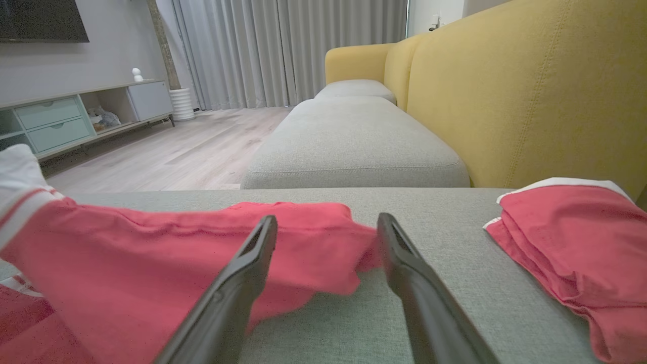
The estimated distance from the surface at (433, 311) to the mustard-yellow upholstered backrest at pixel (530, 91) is 54cm.
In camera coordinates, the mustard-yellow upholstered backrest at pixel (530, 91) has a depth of 43cm.
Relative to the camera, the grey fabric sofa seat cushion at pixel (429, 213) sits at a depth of 31cm.
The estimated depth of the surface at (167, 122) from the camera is 292cm.
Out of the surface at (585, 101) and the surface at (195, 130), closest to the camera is the surface at (585, 101).
